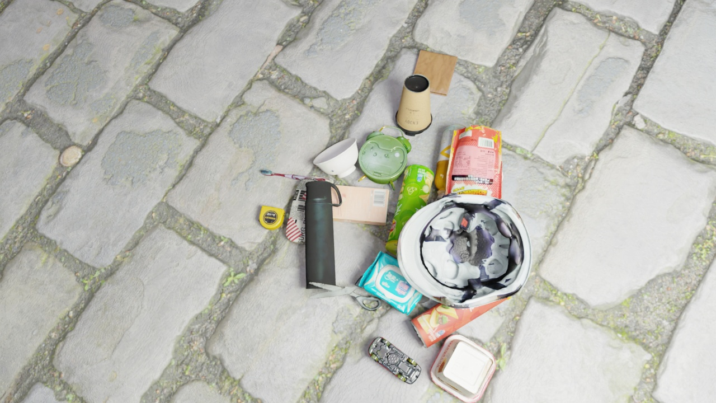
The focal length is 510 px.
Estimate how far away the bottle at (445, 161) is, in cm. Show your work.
Edge pixels: (459, 125), (437, 198)
Physical size across the view ≈ 18.1 cm
Apparent size = sqrt((459 - 437)^2 + (198 - 125)^2) = 76 px
Distance from the camera = focal length * physical size / apparent size = 510 * 18.1 / 76 = 121.5 cm
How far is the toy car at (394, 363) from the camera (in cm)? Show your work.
Edge pixels: (371, 343), (418, 377)
Physical size across the view ≈ 12.4 cm
Apparent size = sqrt((418 - 371)^2 + (377 - 343)^2) = 58 px
Distance from the camera = focal length * physical size / apparent size = 510 * 12.4 / 58 = 109.0 cm
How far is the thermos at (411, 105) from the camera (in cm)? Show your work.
Edge pixels: (410, 75), (415, 135)
Physical size across the view ≈ 14.5 cm
Apparent size = sqrt((415 - 410)^2 + (135 - 75)^2) = 60 px
Distance from the camera = focal length * physical size / apparent size = 510 * 14.5 / 60 = 123.2 cm
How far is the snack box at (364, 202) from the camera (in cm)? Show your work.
Edge pixels: (333, 207), (387, 212)
Physical size across the view ≈ 13.1 cm
Apparent size = sqrt((387 - 333)^2 + (212 - 207)^2) = 54 px
Distance from the camera = focal length * physical size / apparent size = 510 * 13.1 / 54 = 123.7 cm
